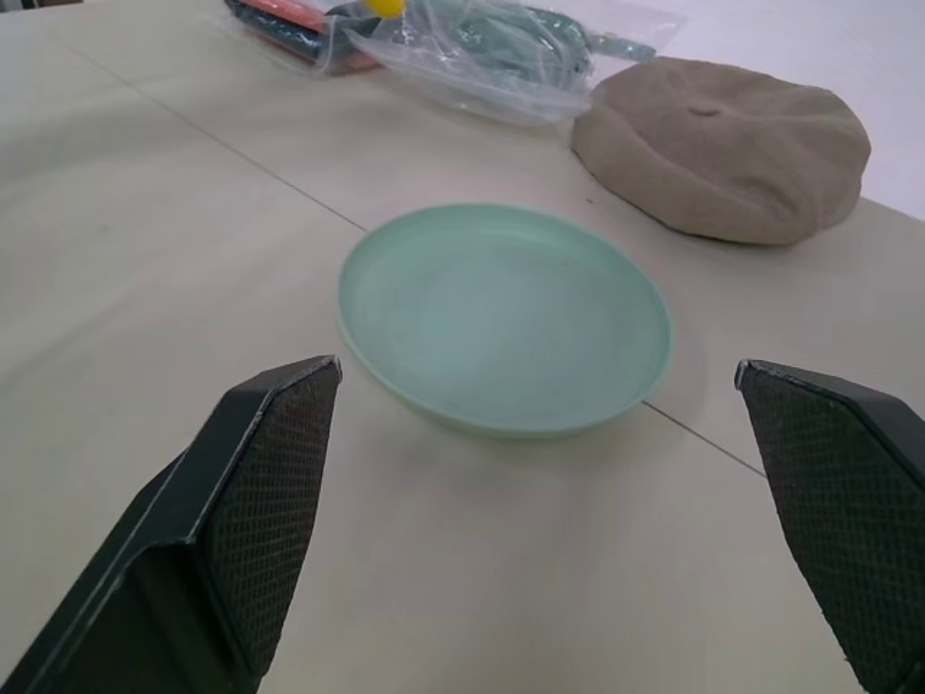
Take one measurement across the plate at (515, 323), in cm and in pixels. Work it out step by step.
Real size ≈ 18.4 cm
Endpoints: (340, 292), (670, 352)
Size in the image = √((670 − 340)² + (352 − 292)²) = 335 px
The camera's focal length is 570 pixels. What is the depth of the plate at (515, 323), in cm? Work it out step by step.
Distance from the camera = focal length × real size / size in the image = 570 × 18.4 / 335 = 31.3 cm
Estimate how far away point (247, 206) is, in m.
0.399
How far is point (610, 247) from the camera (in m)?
0.384
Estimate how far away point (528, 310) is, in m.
0.350
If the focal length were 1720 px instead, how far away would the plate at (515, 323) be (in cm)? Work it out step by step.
Distance from the camera = focal length × real size / size in the image = 1720 × 18.4 / 335 = 94.5 cm
